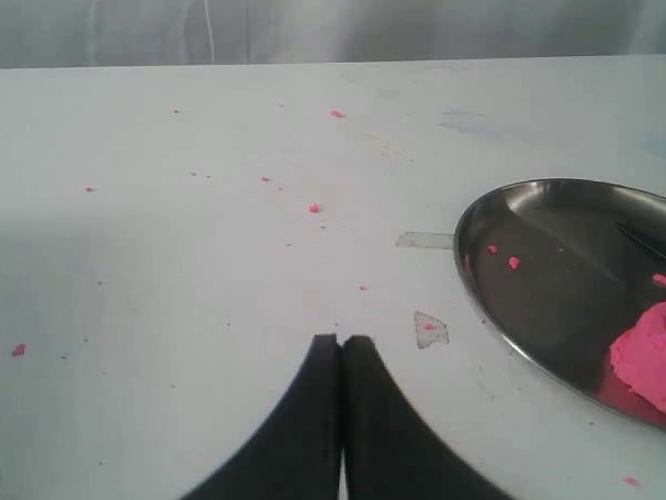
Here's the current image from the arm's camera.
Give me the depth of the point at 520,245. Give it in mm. It's roughly 418 mm from the lens.
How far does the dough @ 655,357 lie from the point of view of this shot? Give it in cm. 30.7 cm, roughly.
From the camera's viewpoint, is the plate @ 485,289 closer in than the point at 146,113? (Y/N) Y
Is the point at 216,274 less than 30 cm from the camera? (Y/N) N
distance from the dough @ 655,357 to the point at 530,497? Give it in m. Somewhere around 0.114 m.
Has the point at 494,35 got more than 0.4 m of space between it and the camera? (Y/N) Y
